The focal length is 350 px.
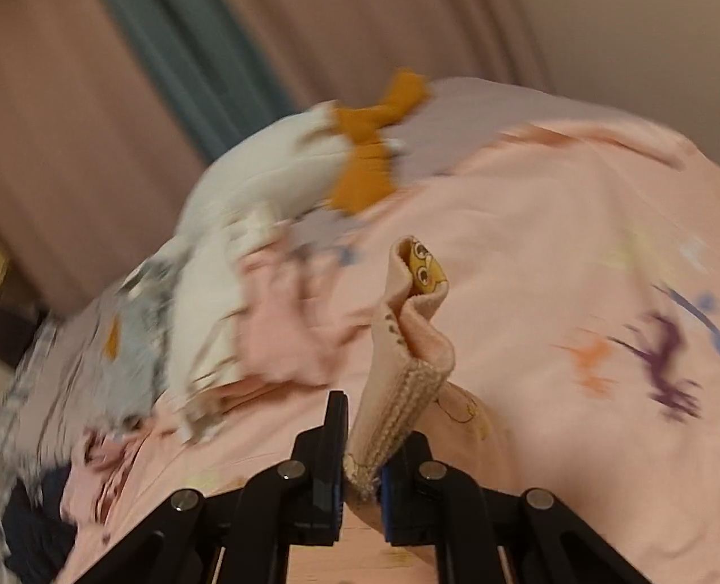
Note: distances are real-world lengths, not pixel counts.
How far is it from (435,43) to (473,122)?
54.5cm

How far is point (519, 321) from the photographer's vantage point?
13.40 inches

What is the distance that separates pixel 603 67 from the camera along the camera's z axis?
720mm

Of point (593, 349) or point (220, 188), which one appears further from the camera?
point (220, 188)

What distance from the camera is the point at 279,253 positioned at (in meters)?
0.438

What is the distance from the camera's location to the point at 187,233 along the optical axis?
72.0 centimetres

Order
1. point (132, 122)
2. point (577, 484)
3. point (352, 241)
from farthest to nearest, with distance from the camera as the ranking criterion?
point (132, 122) → point (352, 241) → point (577, 484)

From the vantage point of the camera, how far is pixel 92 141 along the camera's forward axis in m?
0.882

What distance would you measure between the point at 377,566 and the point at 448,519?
0.243 meters

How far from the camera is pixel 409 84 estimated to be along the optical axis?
0.872 meters

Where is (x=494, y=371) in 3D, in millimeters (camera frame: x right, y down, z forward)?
(130, 76, 315)

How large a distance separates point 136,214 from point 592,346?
1361mm

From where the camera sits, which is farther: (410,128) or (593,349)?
(410,128)

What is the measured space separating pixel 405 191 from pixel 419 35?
863 mm

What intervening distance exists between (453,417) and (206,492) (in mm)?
378

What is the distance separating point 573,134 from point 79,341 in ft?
4.454

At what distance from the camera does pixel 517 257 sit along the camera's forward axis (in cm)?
39.4

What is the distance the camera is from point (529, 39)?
98.1cm

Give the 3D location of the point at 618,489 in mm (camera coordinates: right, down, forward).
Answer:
(197, 145, 177)

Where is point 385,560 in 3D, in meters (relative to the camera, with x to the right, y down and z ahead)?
(0.020, 0.219, 0.223)

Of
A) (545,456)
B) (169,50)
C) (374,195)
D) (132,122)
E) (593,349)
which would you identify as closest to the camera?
(545,456)

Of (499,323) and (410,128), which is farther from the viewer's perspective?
(410,128)

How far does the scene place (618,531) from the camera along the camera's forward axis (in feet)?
0.501
